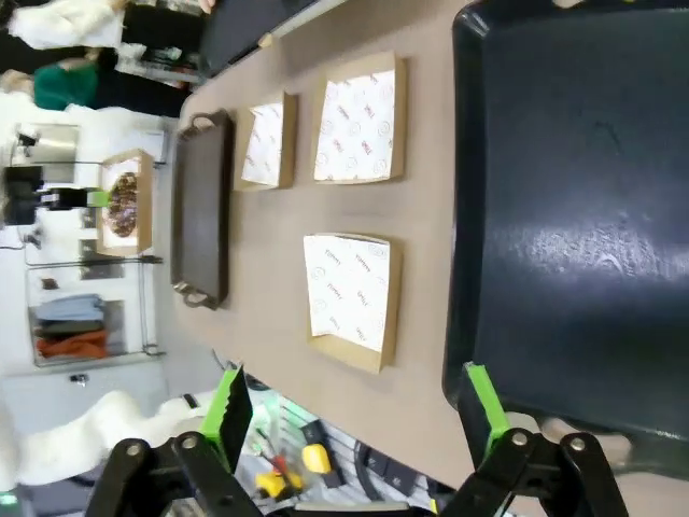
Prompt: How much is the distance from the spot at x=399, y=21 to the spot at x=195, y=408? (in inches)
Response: 33.2

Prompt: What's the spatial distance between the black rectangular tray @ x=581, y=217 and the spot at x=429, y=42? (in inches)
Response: 9.6

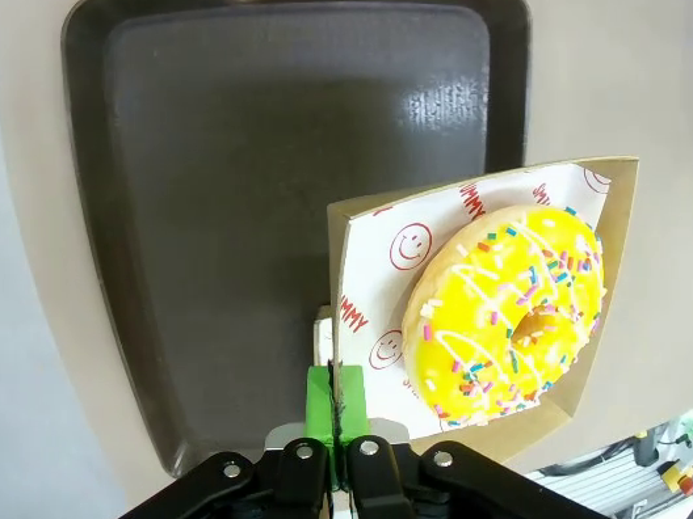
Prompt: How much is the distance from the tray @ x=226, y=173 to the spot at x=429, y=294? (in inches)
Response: 7.6

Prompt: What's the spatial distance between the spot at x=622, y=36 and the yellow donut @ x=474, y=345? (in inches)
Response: 12.3

